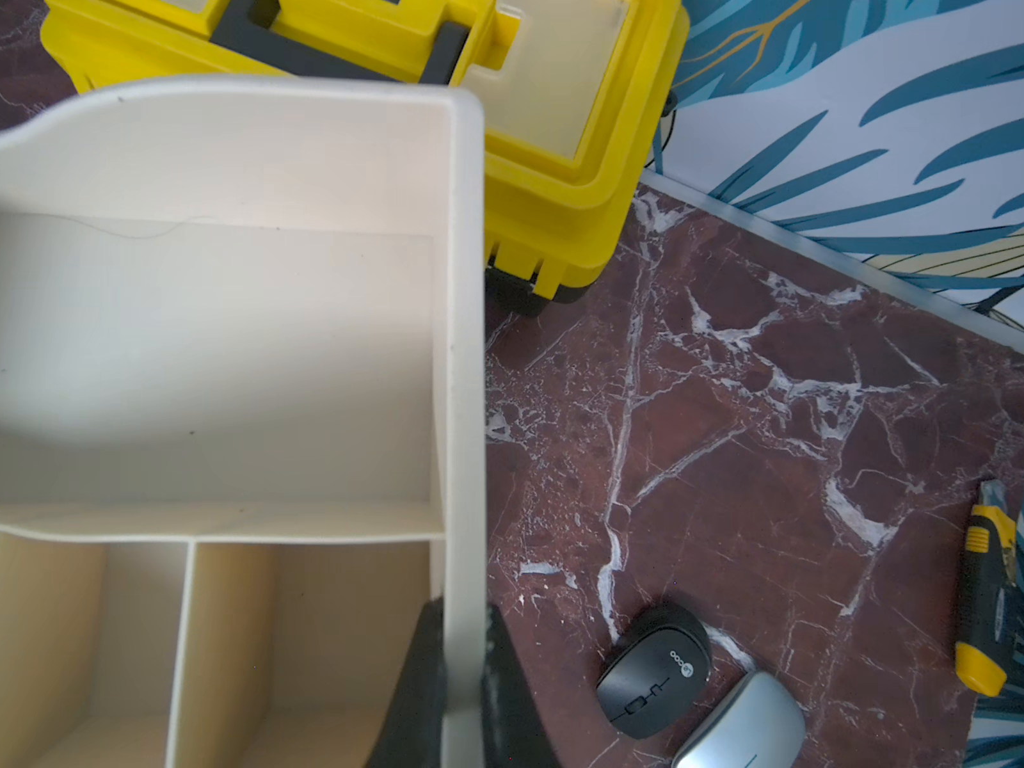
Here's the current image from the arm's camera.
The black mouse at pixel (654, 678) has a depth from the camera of 12.9 in.
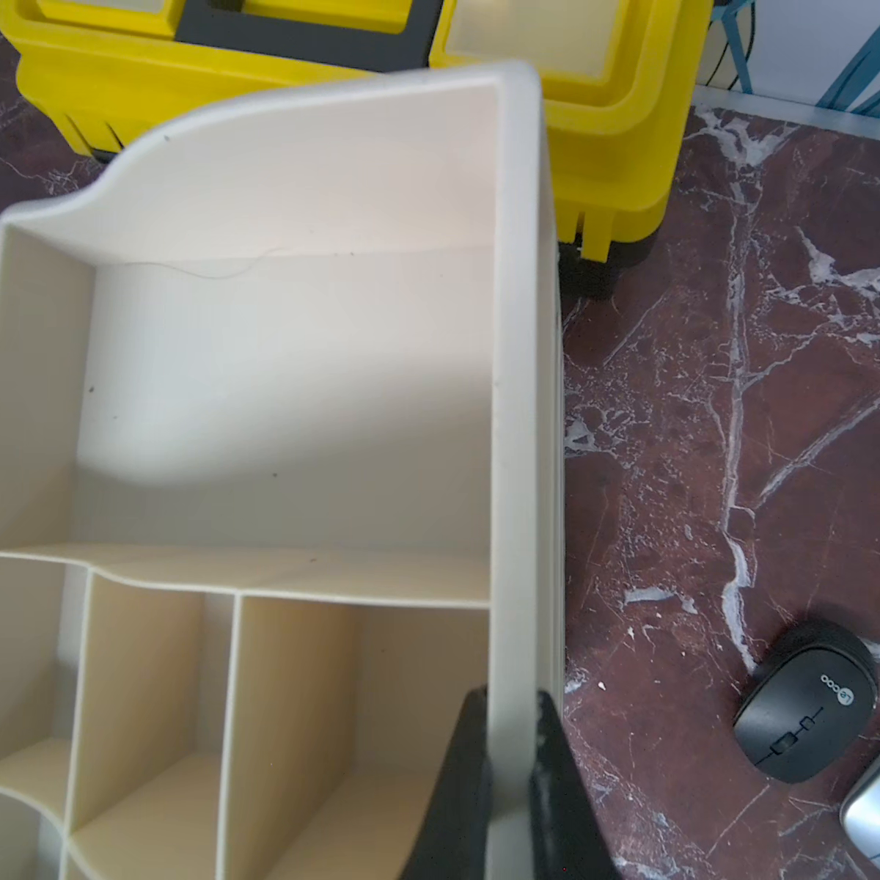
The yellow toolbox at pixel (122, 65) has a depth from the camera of 9.5 in.
